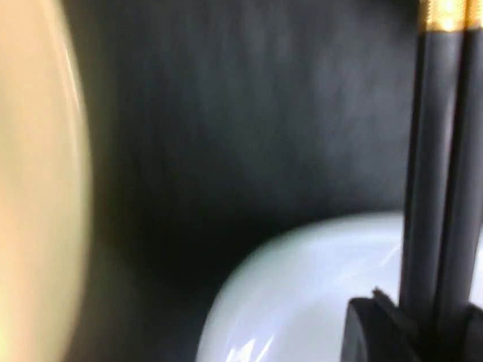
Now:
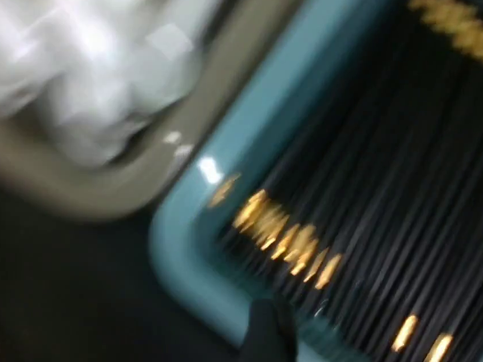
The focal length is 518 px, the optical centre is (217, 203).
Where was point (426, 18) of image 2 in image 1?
out of view
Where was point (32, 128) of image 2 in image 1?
out of view
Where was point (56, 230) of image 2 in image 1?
out of view
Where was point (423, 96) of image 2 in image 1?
out of view
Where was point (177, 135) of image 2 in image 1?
out of view
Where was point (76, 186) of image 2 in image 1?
out of view
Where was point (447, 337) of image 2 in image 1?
on the gripper
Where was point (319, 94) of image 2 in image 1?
out of view
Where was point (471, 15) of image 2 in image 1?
out of view
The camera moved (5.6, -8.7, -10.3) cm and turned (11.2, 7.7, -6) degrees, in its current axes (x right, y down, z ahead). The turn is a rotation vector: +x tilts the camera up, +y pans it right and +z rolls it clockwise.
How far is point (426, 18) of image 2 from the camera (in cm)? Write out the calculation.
Same point in image 1: out of view, so can't triangulate
Depth by eye ≈ 32.1 cm
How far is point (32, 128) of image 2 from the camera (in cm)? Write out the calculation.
Same point in image 1: out of view, so can't triangulate
Depth by eye ≈ 25.7 cm
